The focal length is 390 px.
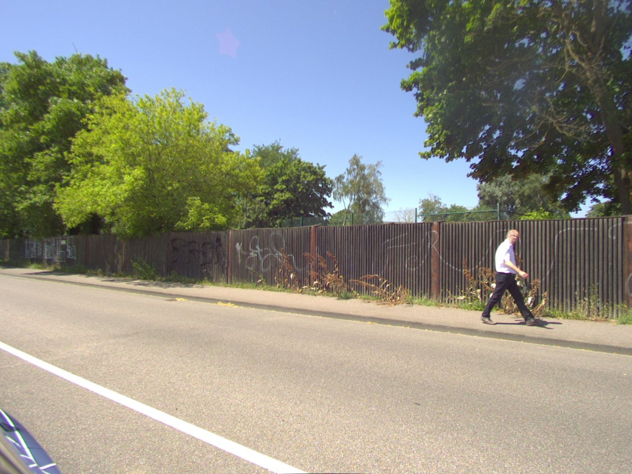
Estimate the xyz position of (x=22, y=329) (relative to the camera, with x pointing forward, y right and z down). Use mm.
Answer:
(7453, -5409, 1659)

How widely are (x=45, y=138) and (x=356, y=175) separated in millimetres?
62817

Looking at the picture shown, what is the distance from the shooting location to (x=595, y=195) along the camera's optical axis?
19233 millimetres

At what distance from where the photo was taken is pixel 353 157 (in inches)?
3062

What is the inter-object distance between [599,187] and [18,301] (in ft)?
79.2

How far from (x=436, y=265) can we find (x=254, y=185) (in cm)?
1133

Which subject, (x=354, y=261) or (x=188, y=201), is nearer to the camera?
(x=354, y=261)

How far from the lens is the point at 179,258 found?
16.8 metres

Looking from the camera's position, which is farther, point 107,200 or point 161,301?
point 107,200

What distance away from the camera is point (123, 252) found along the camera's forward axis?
65.1 ft

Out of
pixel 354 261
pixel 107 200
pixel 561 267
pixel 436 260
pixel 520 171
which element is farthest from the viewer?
pixel 520 171

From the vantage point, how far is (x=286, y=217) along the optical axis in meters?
64.7

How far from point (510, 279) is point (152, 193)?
14.0 meters

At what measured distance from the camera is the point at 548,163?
1514 centimetres

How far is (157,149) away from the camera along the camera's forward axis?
1664 cm

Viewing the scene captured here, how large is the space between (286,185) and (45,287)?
50.3 m

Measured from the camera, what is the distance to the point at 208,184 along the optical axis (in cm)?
2045

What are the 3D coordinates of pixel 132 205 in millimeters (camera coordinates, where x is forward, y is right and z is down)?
(16022, -7338, -1206)

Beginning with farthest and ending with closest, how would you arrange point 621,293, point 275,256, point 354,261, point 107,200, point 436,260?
point 107,200 → point 275,256 → point 354,261 → point 436,260 → point 621,293

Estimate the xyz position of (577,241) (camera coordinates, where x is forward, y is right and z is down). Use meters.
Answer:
(8.15, 5.52, 0.09)

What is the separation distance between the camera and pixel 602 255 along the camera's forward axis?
7.88 metres

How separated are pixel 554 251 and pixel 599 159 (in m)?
11.6

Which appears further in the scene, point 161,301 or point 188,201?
point 188,201
